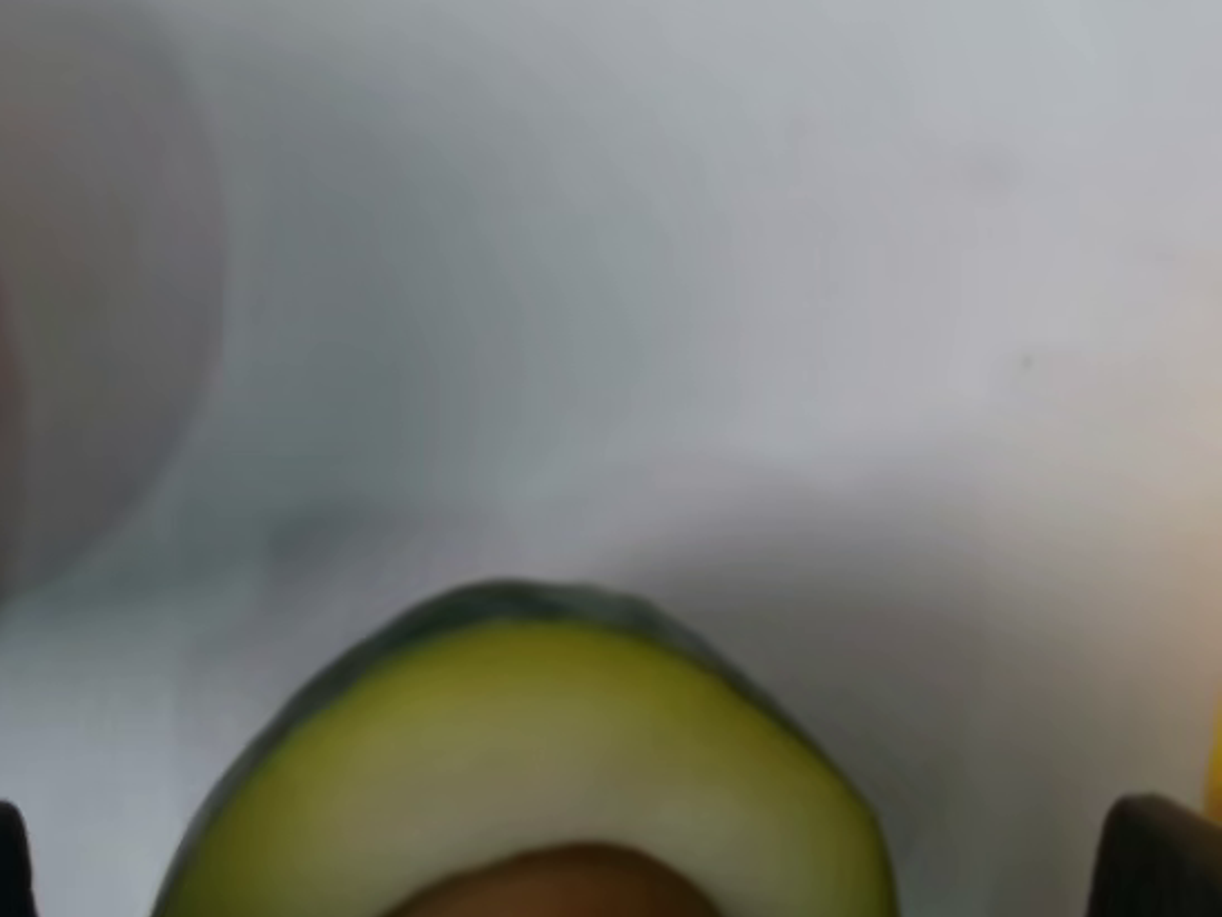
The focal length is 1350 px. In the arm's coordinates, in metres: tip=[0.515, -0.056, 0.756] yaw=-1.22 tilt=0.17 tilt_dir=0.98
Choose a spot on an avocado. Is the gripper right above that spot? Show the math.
Avocado: pixel (525, 728)
Going straight down, the gripper lands at: (541, 836)
Error right in the picture ~ -0.001 m
Error up in the picture ~ 0.014 m
Picture right, in the arm's axes = (cos(yaw), sin(yaw)) = (cos(-1.22), sin(-1.22)) = (0.344, -0.939)
Picture up, in the arm's axes = (-sin(yaw), cos(yaw)) = (0.939, 0.344)
Move = error right * picture right + error up * picture up = -0.001 * (0.344, -0.939) + 0.014 * (0.939, 0.344) = (0.013, 0.006) m
New position = tip + move = (0.515, -0.056) + (0.013, 0.006) = (0.528, -0.050) m
Distance to move = sqrt(0.013**2 + 0.006**2) = 0.014 m
Lined up (within 0.02 m)? 0.014 < 0.02, so yes
